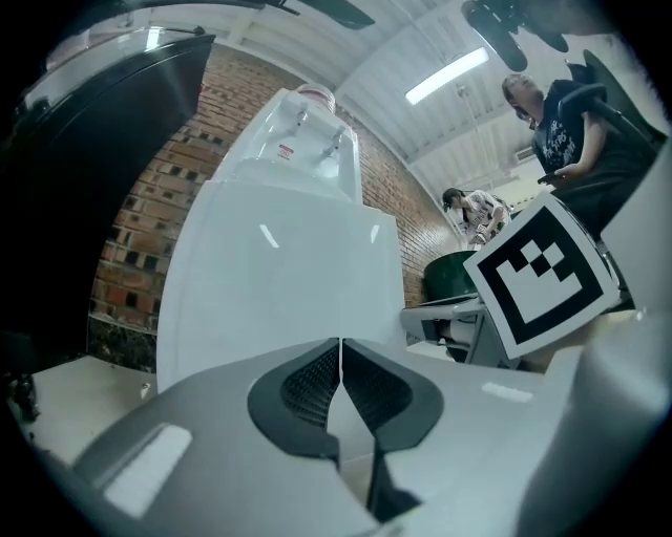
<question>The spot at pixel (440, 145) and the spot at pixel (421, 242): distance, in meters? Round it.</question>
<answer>approximately 1.9 meters</answer>
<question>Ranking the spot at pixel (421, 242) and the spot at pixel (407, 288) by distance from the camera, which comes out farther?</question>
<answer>the spot at pixel (421, 242)</answer>
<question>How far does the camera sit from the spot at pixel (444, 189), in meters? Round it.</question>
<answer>approximately 3.0 meters</answer>
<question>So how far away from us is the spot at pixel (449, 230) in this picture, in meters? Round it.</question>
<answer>approximately 3.5 meters</answer>
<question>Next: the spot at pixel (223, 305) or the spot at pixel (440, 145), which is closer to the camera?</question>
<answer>the spot at pixel (223, 305)</answer>
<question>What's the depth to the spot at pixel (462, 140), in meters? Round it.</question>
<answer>approximately 1.8 meters</answer>
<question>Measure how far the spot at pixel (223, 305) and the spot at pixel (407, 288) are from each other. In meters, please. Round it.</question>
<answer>approximately 1.3 meters</answer>
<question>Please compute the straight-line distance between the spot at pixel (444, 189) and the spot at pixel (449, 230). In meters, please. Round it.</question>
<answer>approximately 1.1 meters</answer>
